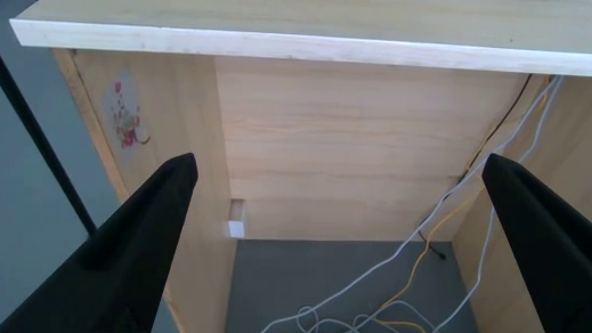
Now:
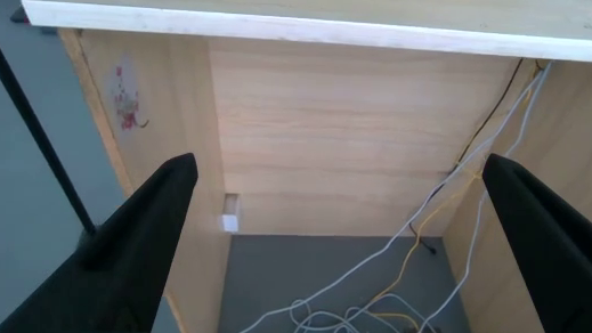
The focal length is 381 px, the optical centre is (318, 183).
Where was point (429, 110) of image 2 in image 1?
[440, 114]
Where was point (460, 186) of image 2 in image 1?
[471, 192]
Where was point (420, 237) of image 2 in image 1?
[429, 243]
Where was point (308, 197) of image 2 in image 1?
[315, 203]
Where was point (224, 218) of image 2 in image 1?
[230, 224]
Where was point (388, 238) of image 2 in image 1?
[398, 244]
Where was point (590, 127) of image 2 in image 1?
out of view
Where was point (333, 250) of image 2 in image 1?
[341, 256]
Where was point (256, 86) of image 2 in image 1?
[262, 91]
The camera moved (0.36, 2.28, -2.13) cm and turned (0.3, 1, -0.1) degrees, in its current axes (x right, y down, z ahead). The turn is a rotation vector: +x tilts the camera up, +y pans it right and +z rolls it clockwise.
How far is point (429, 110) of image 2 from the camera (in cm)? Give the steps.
Same point in image 1: (440, 114)
Lens distortion: small
With the camera's turn undone = (440, 114) rotated by (-0.3, -1, 0.1) degrees = (433, 117)
Parallax in y = 117 − 110 = 7 px, too small to triangulate
Depth ≈ 98.6 cm
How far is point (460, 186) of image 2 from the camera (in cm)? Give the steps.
Same point in image 1: (471, 192)
Lens distortion: small
With the camera's turn undone = (471, 192) rotated by (-0.3, -1, 0.1) degrees = (463, 194)
Parallax in y = 194 − 186 = 8 px, too small to triangulate
Depth ≈ 119.7 cm
